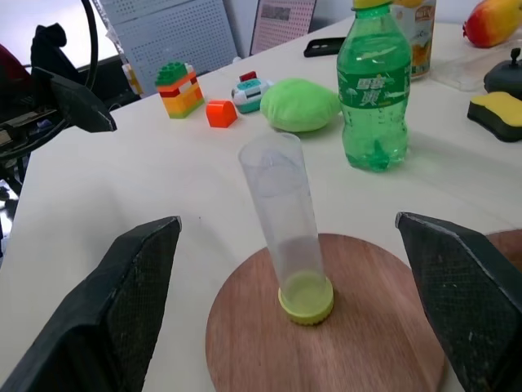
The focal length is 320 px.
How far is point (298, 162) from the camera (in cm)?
14.7
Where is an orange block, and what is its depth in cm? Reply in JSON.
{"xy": [222, 114], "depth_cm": 49.9}
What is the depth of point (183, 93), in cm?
57.7
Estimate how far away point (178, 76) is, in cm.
56.3
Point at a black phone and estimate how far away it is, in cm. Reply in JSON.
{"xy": [325, 46], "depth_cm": 68.7}
